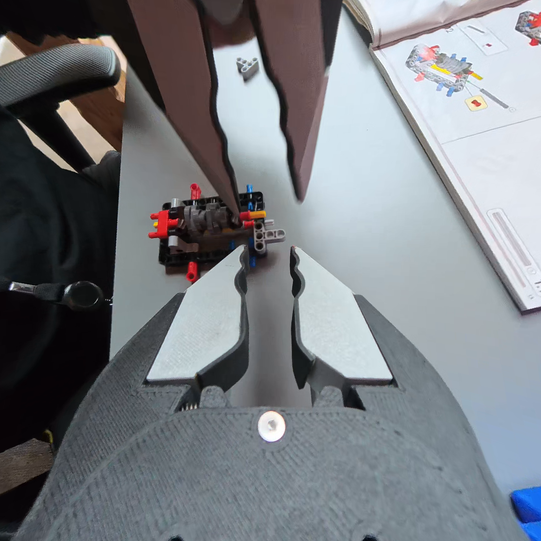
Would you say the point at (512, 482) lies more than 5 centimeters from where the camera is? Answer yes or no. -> yes
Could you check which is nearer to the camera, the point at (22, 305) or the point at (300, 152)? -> the point at (300, 152)
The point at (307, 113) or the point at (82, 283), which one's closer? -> the point at (307, 113)
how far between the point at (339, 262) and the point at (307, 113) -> 9.9 centimeters
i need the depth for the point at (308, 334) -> 7.7 centimeters
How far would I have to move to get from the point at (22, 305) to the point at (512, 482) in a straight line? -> 36.9 centimeters
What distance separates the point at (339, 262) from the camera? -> 17.1 centimeters
